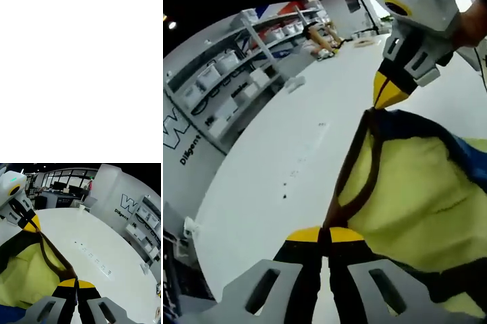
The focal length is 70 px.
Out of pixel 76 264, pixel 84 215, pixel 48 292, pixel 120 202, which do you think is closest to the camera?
pixel 48 292

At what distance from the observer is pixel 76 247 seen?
33.9cm

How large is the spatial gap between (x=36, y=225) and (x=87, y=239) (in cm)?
30.3

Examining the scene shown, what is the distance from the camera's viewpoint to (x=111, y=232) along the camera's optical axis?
67.4 cm

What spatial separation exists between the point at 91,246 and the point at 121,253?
26.5 centimetres

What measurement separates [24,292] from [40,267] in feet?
0.334

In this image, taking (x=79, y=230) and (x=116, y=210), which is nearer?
(x=79, y=230)

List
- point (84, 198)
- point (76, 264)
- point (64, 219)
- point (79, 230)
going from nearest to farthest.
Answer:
point (76, 264) → point (79, 230) → point (64, 219) → point (84, 198)

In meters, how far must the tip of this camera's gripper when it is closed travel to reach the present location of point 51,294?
0.111

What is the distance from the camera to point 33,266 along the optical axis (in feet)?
0.596

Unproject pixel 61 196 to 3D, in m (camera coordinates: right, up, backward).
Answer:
(-0.526, 1.365, -1.676)

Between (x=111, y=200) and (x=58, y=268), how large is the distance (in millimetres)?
2560

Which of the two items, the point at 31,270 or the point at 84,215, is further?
the point at 84,215

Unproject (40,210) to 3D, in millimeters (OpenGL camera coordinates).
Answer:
(-346, 299, -505)

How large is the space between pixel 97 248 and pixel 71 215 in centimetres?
40.6

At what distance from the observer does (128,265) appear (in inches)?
15.64

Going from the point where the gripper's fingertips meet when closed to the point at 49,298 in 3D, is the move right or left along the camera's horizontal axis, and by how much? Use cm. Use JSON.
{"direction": "left", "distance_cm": 3.0}

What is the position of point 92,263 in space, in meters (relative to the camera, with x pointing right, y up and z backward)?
(0.052, -0.088, -0.304)

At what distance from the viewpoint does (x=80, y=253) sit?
0.322 metres

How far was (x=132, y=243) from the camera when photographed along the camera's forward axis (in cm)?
187.6

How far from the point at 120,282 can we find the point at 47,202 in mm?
2581

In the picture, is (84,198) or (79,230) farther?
(84,198)

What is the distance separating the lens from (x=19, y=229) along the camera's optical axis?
281 millimetres

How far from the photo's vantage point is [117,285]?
0.259 meters

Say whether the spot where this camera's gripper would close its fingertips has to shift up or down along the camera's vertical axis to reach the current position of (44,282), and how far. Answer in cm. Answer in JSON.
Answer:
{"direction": "down", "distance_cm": 5.1}

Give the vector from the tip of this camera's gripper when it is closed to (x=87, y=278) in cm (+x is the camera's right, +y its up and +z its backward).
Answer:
(2.7, -7.0, -11.8)

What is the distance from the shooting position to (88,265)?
11.40 inches
